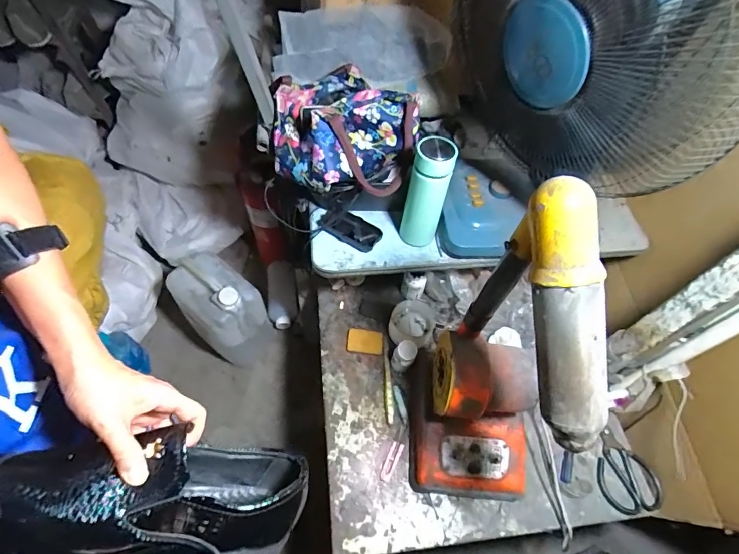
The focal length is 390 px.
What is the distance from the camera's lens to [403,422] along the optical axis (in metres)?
0.736

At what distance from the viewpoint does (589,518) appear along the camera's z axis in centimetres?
66.6

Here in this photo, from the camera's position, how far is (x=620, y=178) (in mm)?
482

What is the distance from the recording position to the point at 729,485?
68.4cm

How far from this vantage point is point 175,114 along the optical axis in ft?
3.723

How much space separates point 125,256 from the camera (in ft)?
3.738

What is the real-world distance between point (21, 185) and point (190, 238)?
96.8cm

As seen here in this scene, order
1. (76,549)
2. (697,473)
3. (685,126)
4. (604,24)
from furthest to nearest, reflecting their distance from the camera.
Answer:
(697,473) → (604,24) → (685,126) → (76,549)

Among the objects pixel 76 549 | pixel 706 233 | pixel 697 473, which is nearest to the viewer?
pixel 76 549

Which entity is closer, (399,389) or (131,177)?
(399,389)

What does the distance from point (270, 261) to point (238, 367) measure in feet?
1.115

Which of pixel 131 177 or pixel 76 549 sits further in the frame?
pixel 131 177

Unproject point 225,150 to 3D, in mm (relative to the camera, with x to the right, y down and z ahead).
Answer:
(-446, -392, 1222)

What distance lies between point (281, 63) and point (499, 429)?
2.473 ft

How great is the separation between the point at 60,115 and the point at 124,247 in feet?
1.380

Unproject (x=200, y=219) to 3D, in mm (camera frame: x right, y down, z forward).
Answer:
(-541, -184, 1262)

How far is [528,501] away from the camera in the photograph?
680mm

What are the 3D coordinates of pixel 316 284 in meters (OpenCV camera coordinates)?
(-0.128, 0.019, 0.940)

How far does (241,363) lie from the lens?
1.165 metres

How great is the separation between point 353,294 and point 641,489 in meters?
0.643

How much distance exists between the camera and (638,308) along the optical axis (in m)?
0.823

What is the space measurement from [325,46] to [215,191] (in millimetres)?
707

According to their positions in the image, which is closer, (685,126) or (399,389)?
(685,126)
